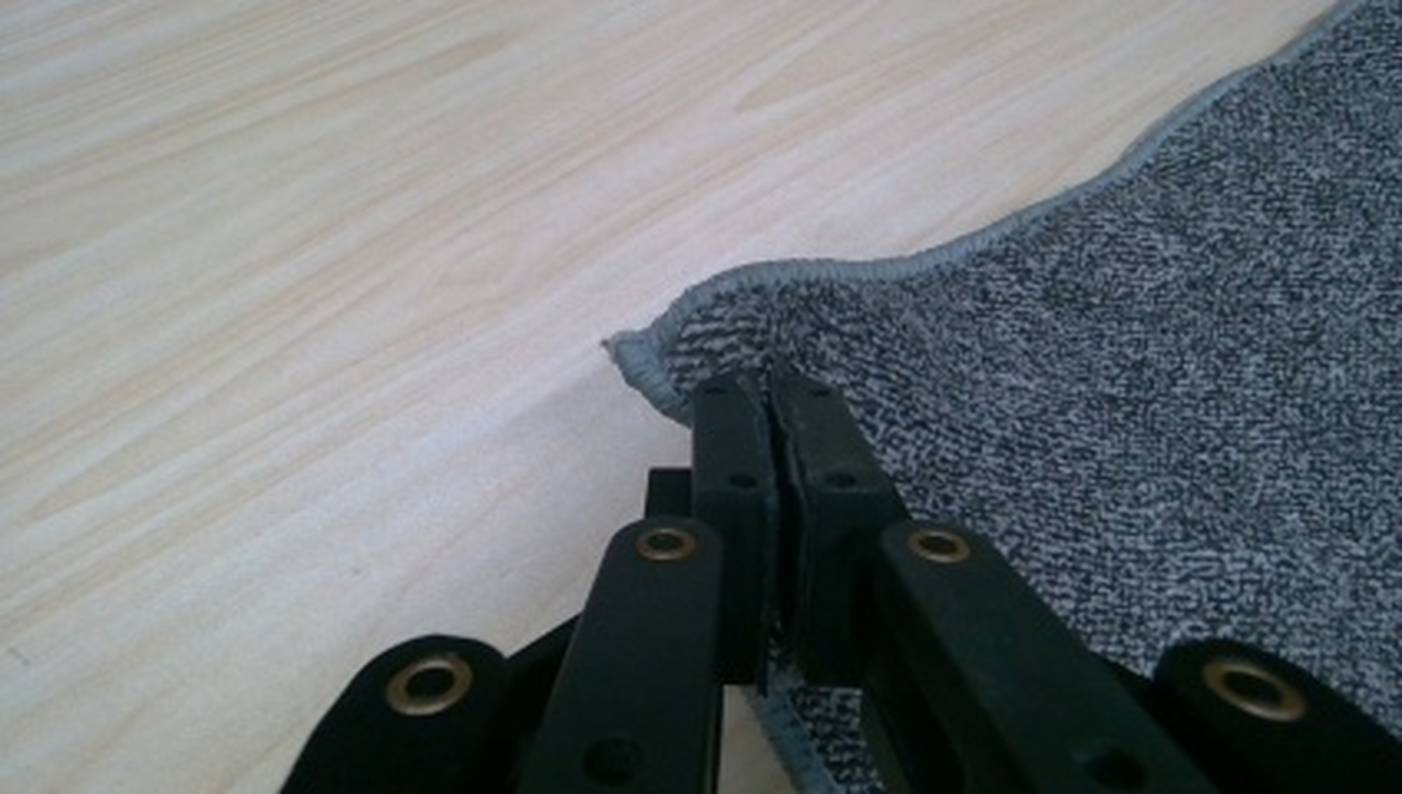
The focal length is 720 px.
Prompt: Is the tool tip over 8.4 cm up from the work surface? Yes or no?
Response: no

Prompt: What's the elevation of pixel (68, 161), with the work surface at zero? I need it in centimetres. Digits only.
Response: 0.0

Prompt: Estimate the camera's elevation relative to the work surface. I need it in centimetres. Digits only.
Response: 14.2

